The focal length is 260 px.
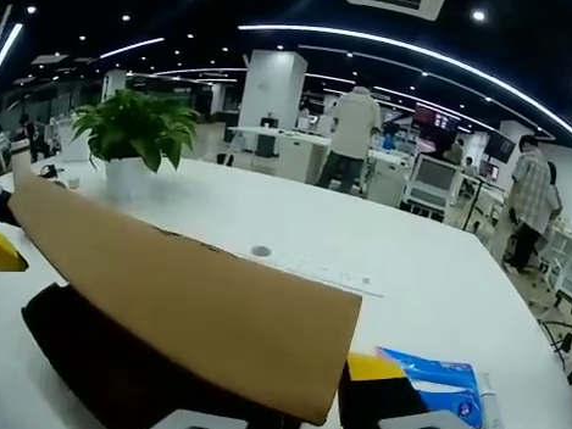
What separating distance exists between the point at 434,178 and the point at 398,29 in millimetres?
2430

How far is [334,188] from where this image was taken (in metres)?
2.986

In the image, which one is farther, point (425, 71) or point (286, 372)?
point (425, 71)

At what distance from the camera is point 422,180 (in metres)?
2.290

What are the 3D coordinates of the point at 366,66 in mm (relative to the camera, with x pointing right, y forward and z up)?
(1746, 4955, 3430)

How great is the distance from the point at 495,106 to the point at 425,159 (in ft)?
14.754

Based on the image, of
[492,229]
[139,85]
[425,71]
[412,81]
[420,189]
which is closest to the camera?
[420,189]

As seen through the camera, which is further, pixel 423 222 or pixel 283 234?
pixel 423 222

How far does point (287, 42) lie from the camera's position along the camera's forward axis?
14.588 feet

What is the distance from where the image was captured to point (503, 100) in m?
3.571

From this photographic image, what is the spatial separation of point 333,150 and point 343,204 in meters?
1.916

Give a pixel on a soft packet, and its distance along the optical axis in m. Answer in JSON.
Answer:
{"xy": [431, 385], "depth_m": 0.184}

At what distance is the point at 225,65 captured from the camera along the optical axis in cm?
561.4

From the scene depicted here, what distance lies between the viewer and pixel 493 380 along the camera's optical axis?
9.14 inches

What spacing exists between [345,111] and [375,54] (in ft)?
9.793

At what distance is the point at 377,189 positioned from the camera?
294.9 centimetres

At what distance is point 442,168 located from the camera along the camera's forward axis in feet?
7.055

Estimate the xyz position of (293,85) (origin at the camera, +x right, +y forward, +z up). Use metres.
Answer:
(0.121, 5.225, 2.880)
